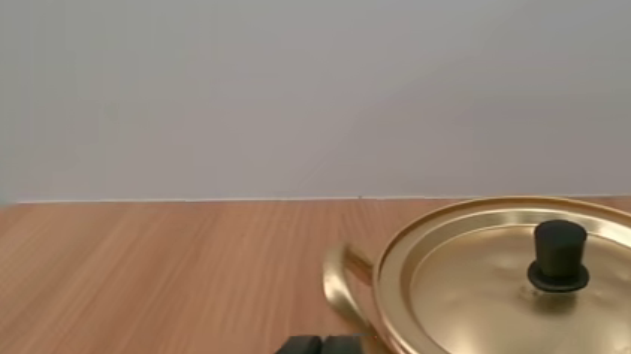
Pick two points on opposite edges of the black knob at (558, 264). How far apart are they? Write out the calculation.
Real size ≈ 3.2 cm
Edges: (558, 220), (558, 292)
Size in the image = 292 − 220 = 72 px
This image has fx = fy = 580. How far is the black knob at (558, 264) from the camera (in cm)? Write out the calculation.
Depth = focal length × real size / size in the image = 580 × 3.2 / 72 = 25.8 cm
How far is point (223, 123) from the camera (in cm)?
47.4
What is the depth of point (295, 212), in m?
0.485
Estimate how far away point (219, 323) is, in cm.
36.0
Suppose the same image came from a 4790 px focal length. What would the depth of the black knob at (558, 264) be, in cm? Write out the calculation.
Depth = focal length × real size / size in the image = 4790 × 3.2 / 72 = 212.9 cm
